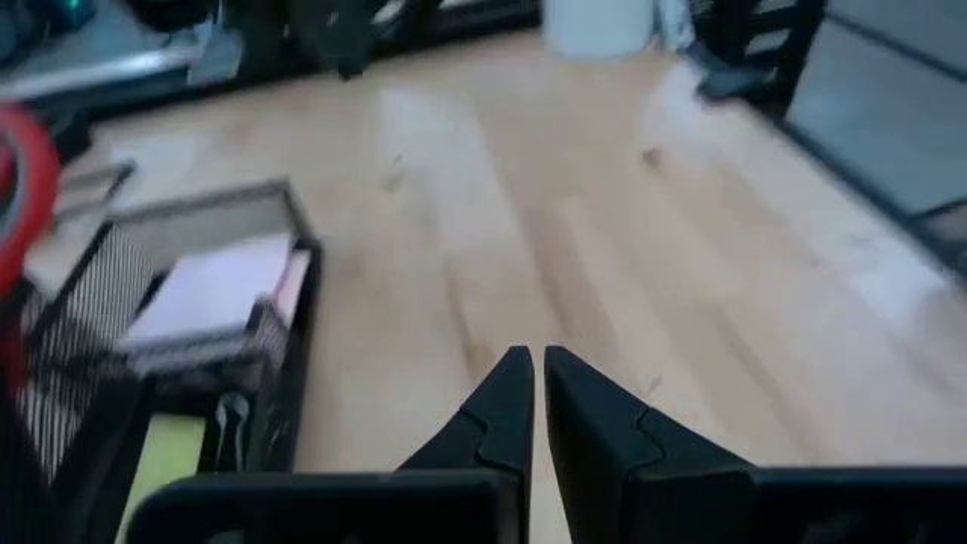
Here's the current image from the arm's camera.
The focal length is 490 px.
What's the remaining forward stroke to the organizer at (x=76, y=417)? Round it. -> 0.06 m.
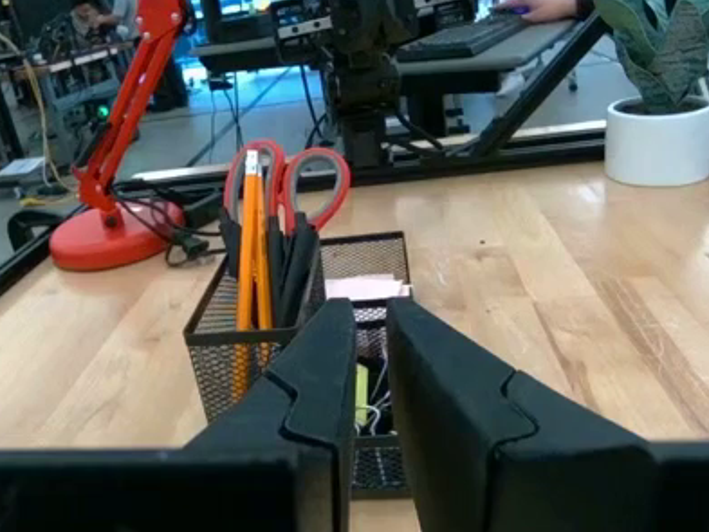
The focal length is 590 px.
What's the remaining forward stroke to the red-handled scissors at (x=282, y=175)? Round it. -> 0.23 m.
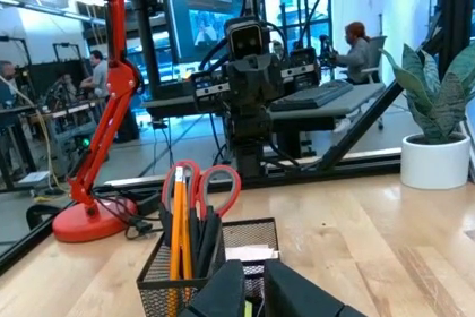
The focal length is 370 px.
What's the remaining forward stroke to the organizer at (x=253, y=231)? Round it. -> 0.30 m.
